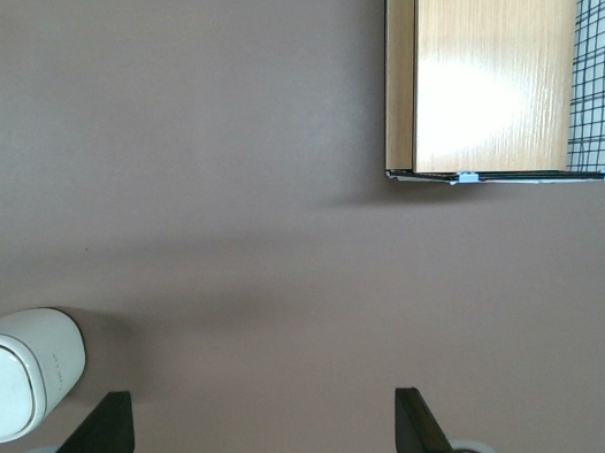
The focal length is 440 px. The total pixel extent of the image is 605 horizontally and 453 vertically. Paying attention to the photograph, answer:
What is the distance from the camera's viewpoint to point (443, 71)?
1.448 feet

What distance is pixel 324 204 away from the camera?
0.610 metres

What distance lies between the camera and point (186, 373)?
0.638 meters

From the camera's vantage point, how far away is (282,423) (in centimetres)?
65.2

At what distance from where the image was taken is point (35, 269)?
2.010ft

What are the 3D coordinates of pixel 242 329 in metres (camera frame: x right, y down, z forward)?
(-0.087, 0.147, 0.631)

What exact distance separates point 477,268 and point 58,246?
1.933ft

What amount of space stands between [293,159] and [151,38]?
24.3 cm

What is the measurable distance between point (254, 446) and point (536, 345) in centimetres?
44.2

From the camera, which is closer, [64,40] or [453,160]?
[453,160]

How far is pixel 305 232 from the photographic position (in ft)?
2.015

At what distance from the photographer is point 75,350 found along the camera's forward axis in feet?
1.953

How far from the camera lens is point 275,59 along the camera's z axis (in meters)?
0.583

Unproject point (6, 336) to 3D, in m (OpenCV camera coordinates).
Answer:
(-0.342, 0.127, 0.500)

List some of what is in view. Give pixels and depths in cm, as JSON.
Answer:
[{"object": "table", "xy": [268, 186], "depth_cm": 60.5}]

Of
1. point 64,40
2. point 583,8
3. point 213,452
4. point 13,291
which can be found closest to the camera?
point 583,8

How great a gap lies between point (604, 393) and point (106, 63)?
0.849 m

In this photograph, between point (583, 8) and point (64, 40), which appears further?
point (64, 40)
